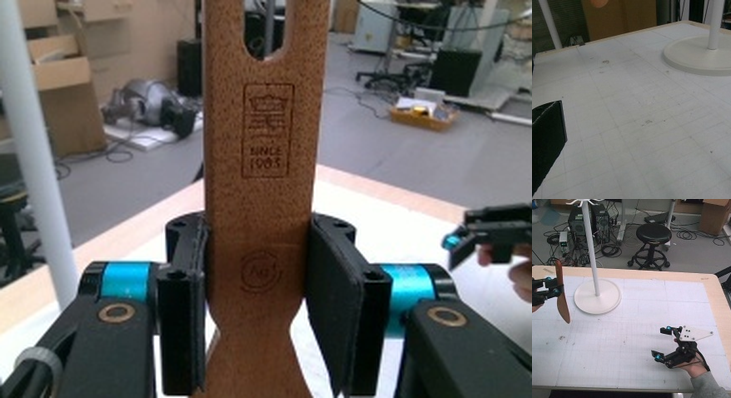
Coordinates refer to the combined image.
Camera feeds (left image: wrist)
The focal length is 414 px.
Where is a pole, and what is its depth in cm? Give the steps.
Location: (33, 143)
Edges: (18, 155), (49, 148)
Span in pixels = √((49 − 18)² + (155 − 148)²) = 32 px
True span ≈ 1.8 cm
Depth = focal length × true span ÷ span in pixels = 414 × 1.8 ÷ 32 = 23.3 cm
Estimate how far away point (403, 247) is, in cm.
55.9
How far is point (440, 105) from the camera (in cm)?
287.6
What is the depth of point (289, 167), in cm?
8.9
